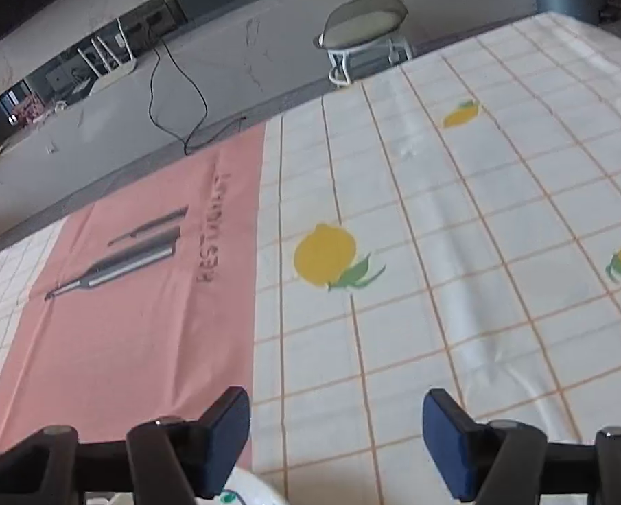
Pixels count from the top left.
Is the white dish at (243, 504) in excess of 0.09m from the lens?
Yes.

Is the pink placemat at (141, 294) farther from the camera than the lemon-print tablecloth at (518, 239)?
Yes.

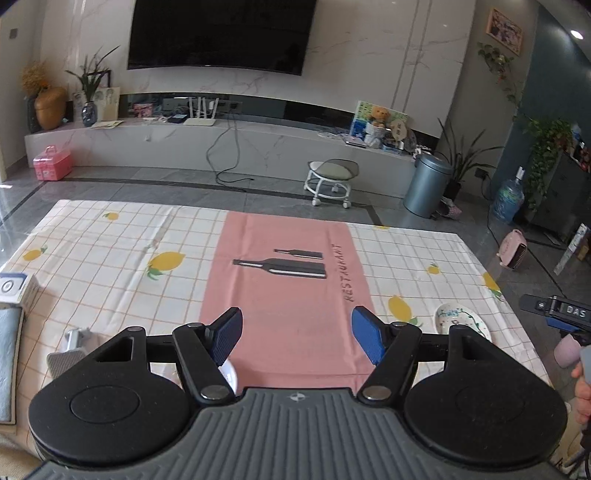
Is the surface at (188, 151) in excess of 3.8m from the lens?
No.

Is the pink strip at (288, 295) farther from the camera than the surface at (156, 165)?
No.

